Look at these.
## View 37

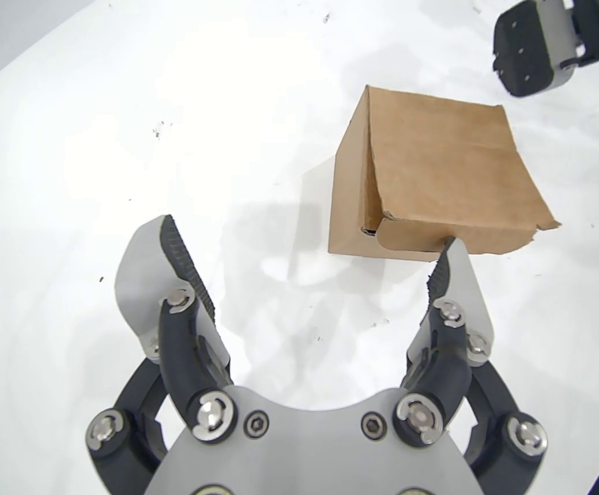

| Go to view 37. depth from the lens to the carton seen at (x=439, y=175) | 11.3 cm. |
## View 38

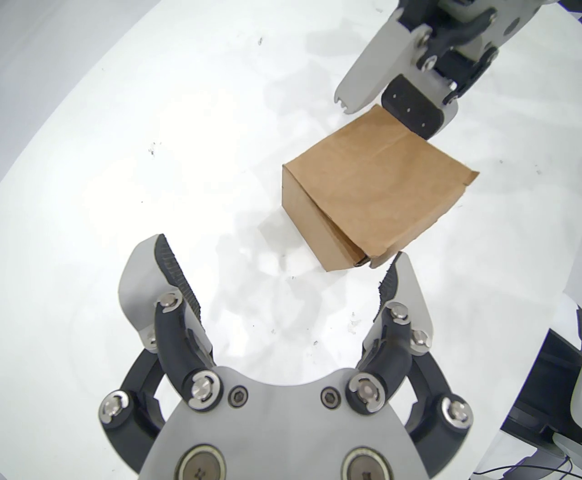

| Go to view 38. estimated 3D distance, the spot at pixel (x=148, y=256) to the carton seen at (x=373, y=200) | 12.0 cm. |
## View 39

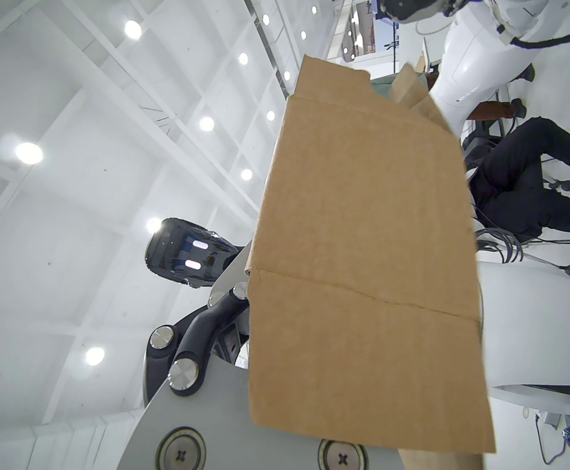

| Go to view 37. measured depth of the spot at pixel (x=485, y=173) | 11.5 cm. |
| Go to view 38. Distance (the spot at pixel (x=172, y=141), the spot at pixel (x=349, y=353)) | 27.3 cm. |
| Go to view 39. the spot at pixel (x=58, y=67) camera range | 298.2 cm. |
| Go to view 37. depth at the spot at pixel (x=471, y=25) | 24.1 cm. |
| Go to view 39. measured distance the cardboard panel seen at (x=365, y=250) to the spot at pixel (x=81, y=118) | 487.6 cm. |
